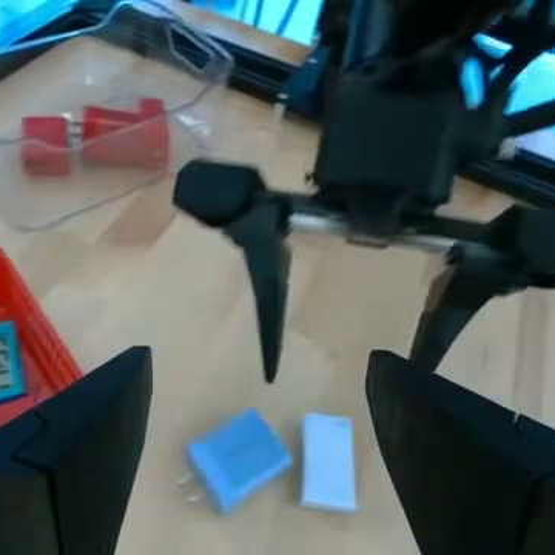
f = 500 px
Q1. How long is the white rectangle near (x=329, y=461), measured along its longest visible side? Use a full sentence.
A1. The longest visible dimension of the white rectangle near (x=329, y=461) is 2.5 inches.

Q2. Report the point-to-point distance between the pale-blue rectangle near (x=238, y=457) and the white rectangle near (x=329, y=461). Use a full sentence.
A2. The 3D distance between the pale-blue rectangle near (x=238, y=457) and the white rectangle near (x=329, y=461) comes to 2.6 inches.

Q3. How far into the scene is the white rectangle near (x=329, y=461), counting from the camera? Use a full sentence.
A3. In this image, the depth of the white rectangle near (x=329, y=461) is roughly 13.3 inches.

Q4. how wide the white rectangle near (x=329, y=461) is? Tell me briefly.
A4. For the white rectangle near (x=329, y=461), the width is 1.4 inches.

